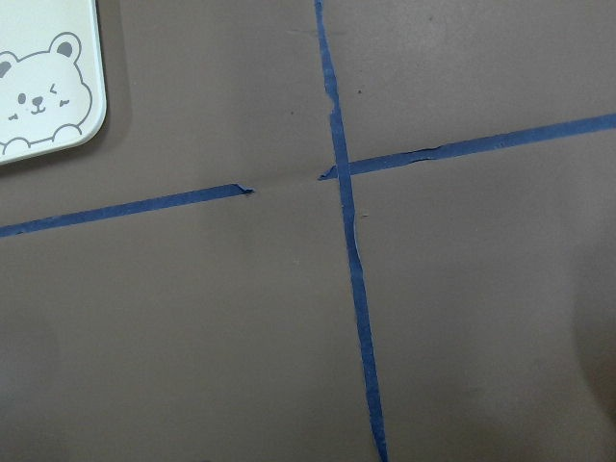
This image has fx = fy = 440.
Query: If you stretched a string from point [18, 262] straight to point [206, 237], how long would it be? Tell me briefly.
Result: Straight line: 184 millimetres.
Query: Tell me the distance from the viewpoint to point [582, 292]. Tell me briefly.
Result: Roughly 300 millimetres from the viewpoint.
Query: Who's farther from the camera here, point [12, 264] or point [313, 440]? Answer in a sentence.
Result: Point [12, 264] is deeper.
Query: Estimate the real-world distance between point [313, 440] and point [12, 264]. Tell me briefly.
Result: Straight line: 308 millimetres.
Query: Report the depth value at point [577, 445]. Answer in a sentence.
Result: I'd estimate 295 millimetres.
